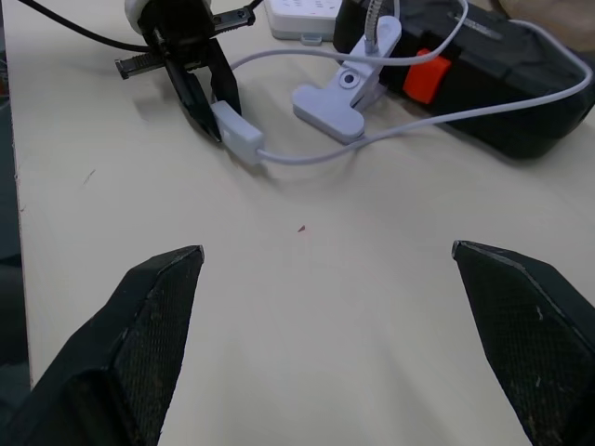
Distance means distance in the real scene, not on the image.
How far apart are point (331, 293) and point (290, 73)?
24.2cm

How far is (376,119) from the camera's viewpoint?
34.3cm

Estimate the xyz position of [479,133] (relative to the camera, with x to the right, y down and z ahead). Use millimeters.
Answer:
(170, -82, 333)

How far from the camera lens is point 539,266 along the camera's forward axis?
76 millimetres

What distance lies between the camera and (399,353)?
8.15 inches

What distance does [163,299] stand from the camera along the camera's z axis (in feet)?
0.243

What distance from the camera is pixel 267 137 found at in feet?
1.009

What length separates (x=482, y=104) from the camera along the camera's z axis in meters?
0.311

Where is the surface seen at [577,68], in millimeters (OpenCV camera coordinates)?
(243, -132, 309)

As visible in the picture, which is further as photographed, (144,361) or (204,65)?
(204,65)

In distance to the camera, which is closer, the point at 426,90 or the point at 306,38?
the point at 426,90

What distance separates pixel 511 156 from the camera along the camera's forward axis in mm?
331

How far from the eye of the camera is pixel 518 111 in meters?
0.298

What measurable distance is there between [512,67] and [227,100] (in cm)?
23.1

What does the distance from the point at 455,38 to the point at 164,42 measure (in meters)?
0.239

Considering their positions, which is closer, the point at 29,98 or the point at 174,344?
the point at 174,344

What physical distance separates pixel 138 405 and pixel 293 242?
7.44 inches

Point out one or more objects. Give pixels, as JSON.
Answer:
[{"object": "cord", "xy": [390, 134]}]
